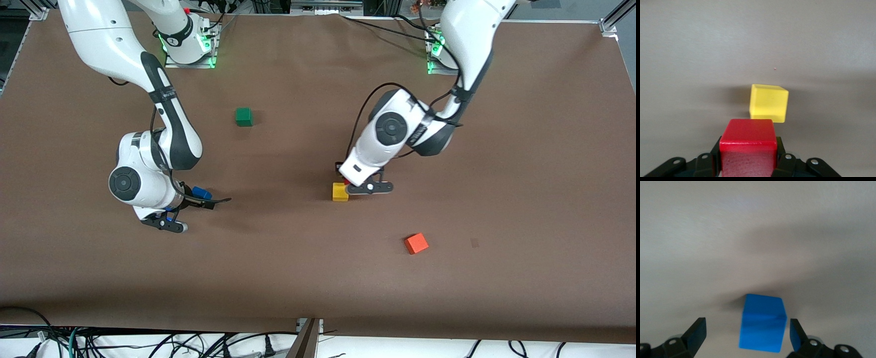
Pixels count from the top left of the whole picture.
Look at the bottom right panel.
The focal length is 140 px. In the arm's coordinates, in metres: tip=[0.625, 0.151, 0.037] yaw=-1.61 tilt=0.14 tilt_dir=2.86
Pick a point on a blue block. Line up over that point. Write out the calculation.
Blue block: pixel (762, 323)
Going straight down, the gripper lands at: (749, 322)
Gap right in the picture ≈ 0.015 m
Gap up in the picture ≈ 0.003 m
Picture right, in the arm's axes = (cos(yaw), sin(yaw)) = (cos(-1.61), sin(-1.61)) = (-0.039, -0.999)
Picture up, in the arm's axes = (-sin(yaw), cos(yaw)) = (0.999, -0.039)
Move = gap right · picture right + gap up · picture up = 0.015 · (-0.039, -0.999) + 0.003 · (0.999, -0.039) = (0.002, -0.015) m
Target = tip + move = (0.625, 0.151) + (0.002, -0.015) = (0.627, 0.136) m
Distance to move = √(0.002² + (-0.015)²) = 0.015 m
Lined up to begin with (within 0.02 m)? 0.015 < 0.02, so yes
